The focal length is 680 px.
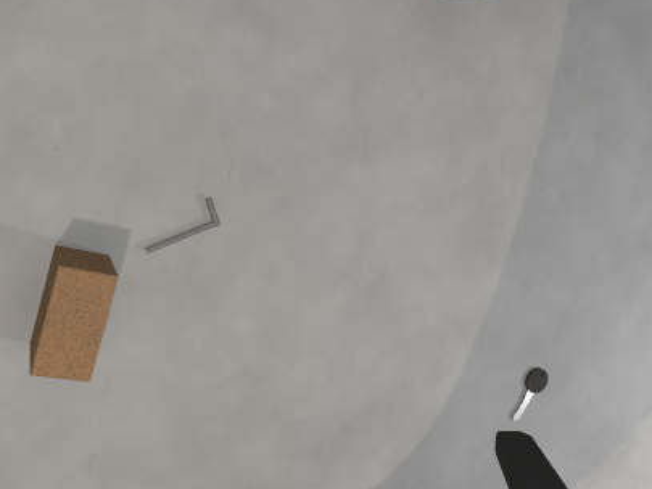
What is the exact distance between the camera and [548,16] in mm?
547

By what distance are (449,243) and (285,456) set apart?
21.2 centimetres

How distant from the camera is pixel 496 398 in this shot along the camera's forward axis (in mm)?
616

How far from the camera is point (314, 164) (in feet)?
1.624

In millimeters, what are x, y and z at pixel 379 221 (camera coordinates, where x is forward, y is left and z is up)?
(528, -41, 18)

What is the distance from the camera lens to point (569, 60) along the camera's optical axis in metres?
0.565

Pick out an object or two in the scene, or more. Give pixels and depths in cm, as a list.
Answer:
- hex key (190,232): 46.5 cm
- box (73,314): 39.8 cm

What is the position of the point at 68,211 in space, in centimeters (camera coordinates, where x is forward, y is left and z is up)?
(43.3, 16.6, 2.1)

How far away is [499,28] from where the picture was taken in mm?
532

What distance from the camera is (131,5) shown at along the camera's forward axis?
0.419 metres

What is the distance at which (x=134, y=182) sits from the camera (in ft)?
1.463

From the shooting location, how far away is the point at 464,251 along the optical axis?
1.858 feet
